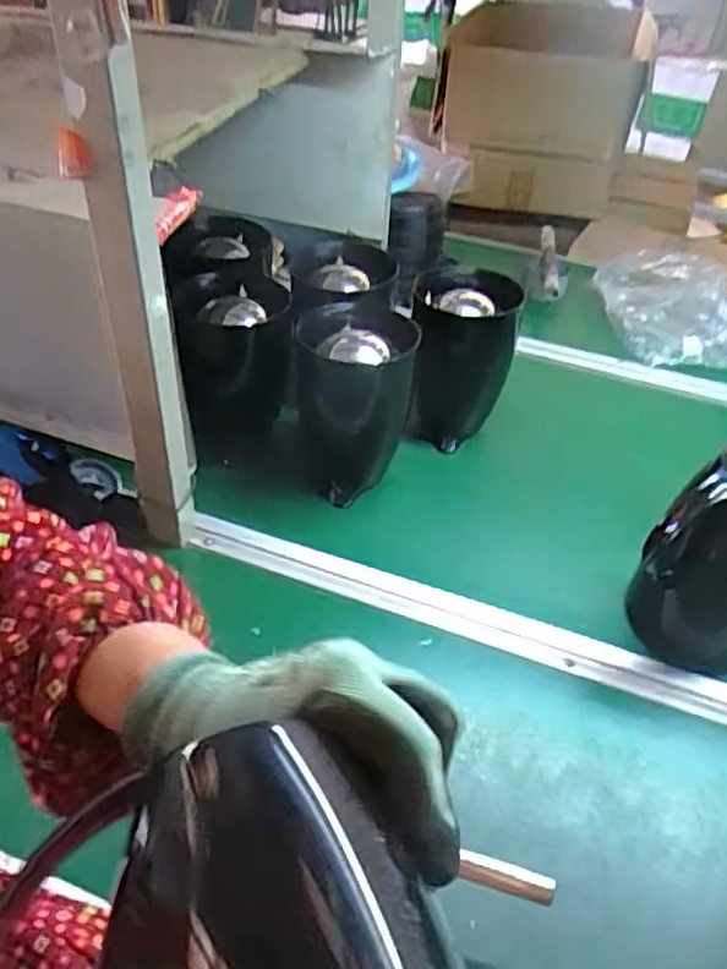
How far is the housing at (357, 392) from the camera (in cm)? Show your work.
Endpoints: (345, 301), (345, 507)
Physical size ≈ 23.0 cm
Size in the image = 507 − 301 = 206 px
Focal length ≈ 750 px
Depth = focal length × physical size / size in the image = 750 × 23.0 / 206 = 83.7 cm
